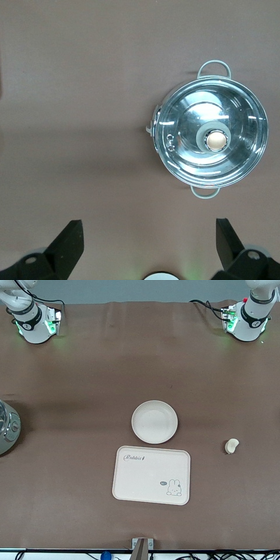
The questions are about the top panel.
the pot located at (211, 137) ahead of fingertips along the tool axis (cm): 27.7
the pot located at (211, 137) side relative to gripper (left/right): right
